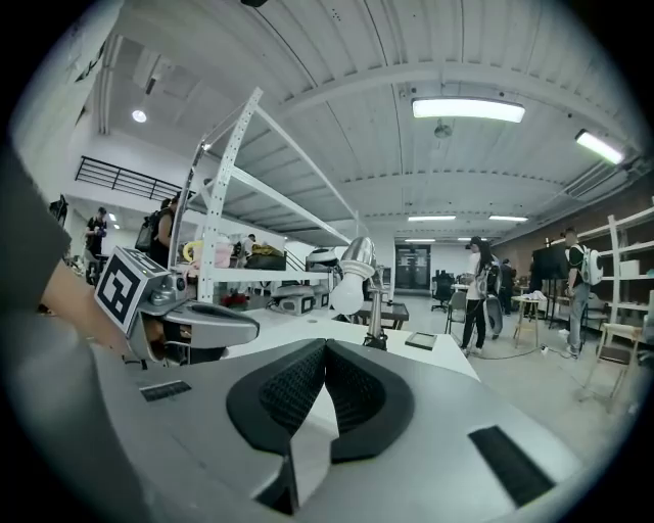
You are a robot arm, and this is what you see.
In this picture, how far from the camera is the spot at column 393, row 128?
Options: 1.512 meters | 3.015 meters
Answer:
1.512 meters
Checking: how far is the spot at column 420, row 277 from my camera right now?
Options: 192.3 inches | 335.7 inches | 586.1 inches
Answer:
192.3 inches
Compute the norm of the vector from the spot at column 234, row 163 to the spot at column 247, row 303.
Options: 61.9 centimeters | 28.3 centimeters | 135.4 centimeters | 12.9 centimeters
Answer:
135.4 centimeters
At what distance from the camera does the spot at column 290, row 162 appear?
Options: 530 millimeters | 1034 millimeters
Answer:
1034 millimeters
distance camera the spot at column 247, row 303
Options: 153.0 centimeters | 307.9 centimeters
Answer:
153.0 centimeters
